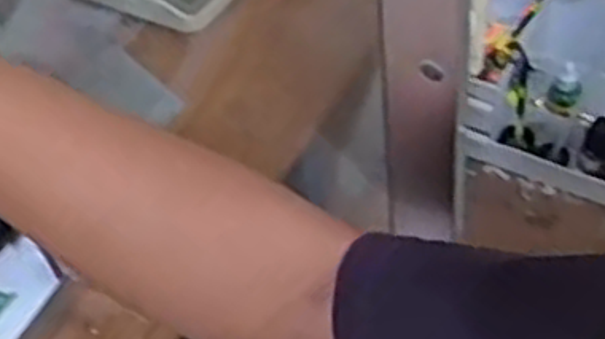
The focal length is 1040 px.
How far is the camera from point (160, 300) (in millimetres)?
403

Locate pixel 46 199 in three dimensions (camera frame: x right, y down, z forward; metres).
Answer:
(-0.093, 0.011, 0.380)

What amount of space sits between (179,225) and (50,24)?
50.4cm

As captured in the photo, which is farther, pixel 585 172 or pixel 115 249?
pixel 585 172

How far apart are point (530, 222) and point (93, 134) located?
564mm

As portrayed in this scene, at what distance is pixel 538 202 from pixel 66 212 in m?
0.574

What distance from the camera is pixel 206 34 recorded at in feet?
2.900

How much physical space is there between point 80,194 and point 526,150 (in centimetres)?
58.1

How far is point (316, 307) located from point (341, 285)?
1.7 cm

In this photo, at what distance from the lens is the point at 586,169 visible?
861 millimetres

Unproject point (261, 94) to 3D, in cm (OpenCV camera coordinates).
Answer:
(-3.5, -6.4, 89.3)

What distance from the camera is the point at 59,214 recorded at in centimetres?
38.4

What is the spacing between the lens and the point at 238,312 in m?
0.407

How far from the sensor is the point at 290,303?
1.334 ft

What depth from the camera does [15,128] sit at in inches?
14.46

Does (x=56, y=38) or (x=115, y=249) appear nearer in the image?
(x=115, y=249)

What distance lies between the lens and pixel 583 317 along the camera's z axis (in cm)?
34.1

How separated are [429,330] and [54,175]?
14.5cm

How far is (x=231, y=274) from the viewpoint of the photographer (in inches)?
15.84

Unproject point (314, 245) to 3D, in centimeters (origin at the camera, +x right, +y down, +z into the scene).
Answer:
(0.5, 3.0, 40.7)
